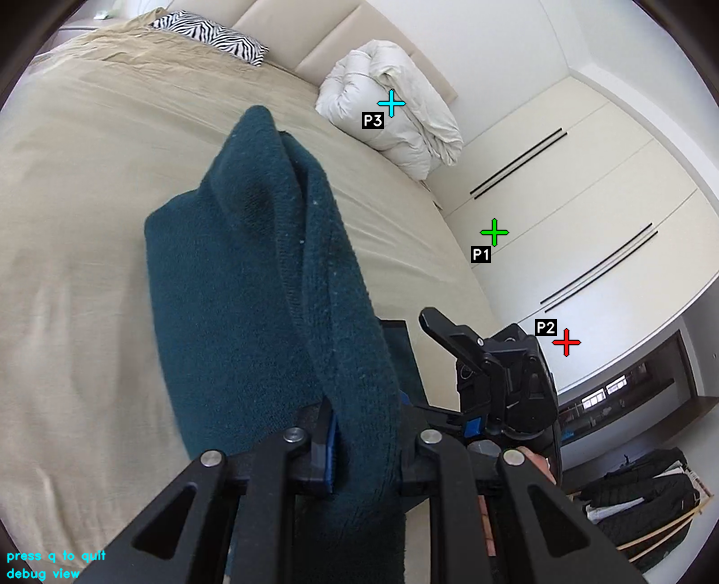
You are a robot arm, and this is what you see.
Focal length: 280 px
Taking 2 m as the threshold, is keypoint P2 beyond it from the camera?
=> no
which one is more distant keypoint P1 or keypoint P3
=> keypoint P1
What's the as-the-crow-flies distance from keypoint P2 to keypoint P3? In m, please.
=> 1.56 m
